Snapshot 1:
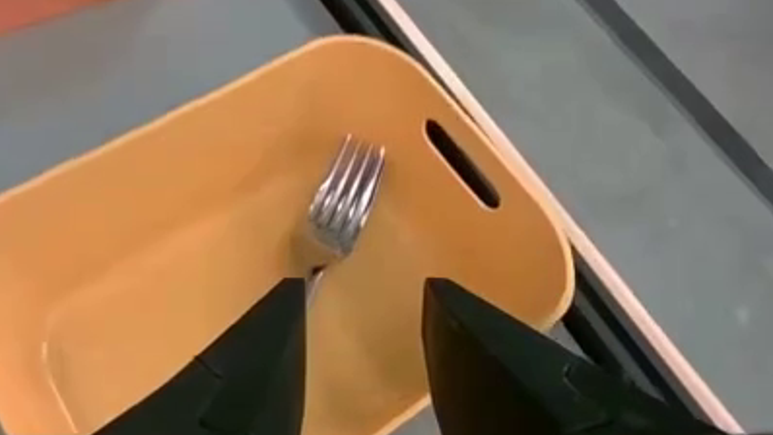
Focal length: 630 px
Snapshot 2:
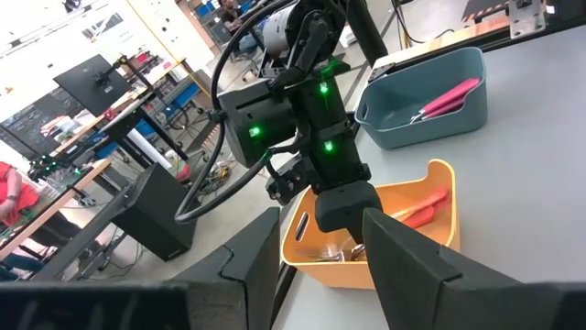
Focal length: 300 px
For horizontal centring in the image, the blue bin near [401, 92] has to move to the left.
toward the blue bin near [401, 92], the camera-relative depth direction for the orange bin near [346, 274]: farther
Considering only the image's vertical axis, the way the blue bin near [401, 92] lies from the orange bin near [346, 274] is up.
